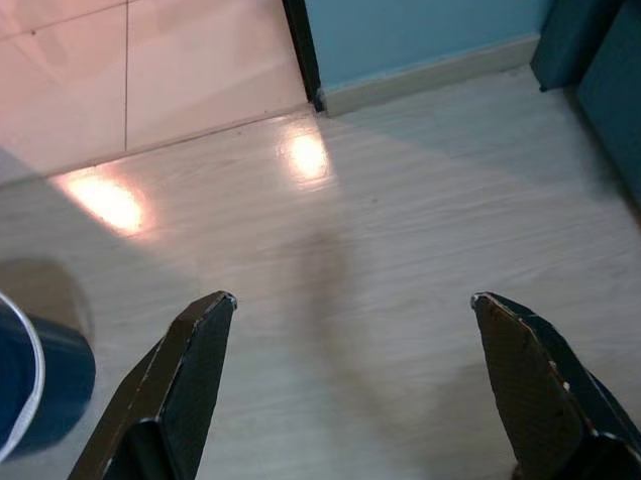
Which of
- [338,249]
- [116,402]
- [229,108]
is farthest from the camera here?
[229,108]

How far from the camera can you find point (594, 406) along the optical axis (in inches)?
2.60

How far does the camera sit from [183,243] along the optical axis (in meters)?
0.778

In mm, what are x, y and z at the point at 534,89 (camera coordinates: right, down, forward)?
(424, -300, 802)

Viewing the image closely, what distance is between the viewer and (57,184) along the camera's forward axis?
0.870 m

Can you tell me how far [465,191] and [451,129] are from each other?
13.4cm

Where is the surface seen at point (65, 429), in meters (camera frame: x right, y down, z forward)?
(-0.393, 0.292, 0.629)

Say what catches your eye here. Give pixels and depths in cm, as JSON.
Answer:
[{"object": "wooden floor", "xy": [383, 229], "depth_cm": 73.6}]

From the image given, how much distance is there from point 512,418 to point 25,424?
1.998ft

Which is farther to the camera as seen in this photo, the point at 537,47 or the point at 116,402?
the point at 537,47

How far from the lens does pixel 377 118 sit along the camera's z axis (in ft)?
2.712

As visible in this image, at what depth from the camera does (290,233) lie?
0.754 meters

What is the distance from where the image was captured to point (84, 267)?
79.1 cm

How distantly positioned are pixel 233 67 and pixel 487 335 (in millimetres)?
993

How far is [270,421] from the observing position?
613mm

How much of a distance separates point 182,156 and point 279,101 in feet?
0.787

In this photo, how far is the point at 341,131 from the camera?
82.9 cm
